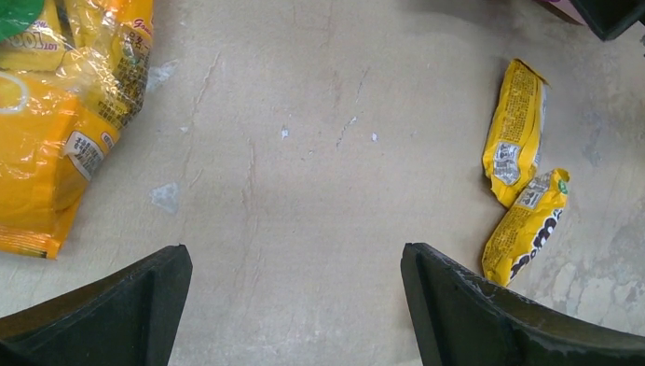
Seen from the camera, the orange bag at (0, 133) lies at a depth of 6.0 inches.
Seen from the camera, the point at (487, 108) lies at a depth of 13.9 inches.
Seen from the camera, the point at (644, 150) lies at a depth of 18.3 inches.
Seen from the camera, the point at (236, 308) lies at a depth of 9.8 inches.
